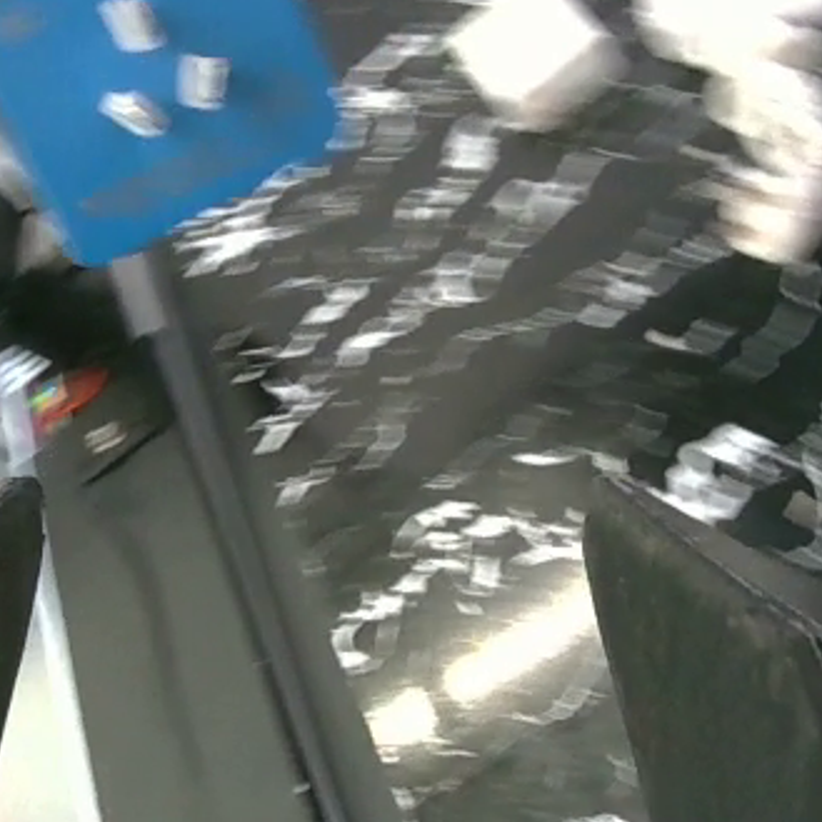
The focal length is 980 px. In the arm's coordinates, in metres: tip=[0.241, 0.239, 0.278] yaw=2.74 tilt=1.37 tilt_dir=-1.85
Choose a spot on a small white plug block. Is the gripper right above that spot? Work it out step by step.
Small white plug block: at (530, 46)
Going straight down, the gripper lands at: (730, 699)
Offset right in the image ≈ -0.030 m
Offset up in the image ≈ 0.306 m
Image right, in the arm's axes = (cos(yaw), sin(yaw)) = (cos(2.74), sin(2.74)) = (-0.920, 0.391)
Image up, in the arm's axes = (-sin(yaw), cos(yaw)) = (-0.391, -0.920)
Move = offset right · image right + offset up · image up = -0.030 · (-0.920, 0.391) + 0.306 · (-0.391, -0.920) = (-0.092, -0.293) m
Goal = tip + move = (0.241, 0.239) + (-0.092, -0.293) = (0.149, -0.054) m
Length of the move = √((-0.092)² + (-0.293)²) = 0.307 m
Lined up (within 0.02 m)? 0.307 ≥ 0.02, so no
